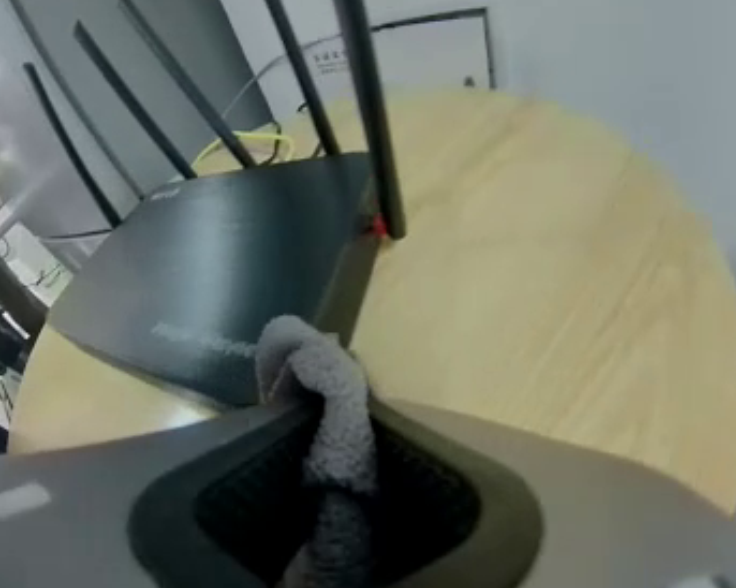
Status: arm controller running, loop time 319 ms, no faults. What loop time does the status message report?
319 ms
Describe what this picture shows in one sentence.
A gripper holds a fuzzy grey cloth in front of a dark router with several antennas on a light wooden table.
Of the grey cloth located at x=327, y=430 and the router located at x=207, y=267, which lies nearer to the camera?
grey cloth
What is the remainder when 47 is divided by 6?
The remainder is 5.
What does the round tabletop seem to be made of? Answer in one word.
Wood
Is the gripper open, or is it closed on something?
Closed on something
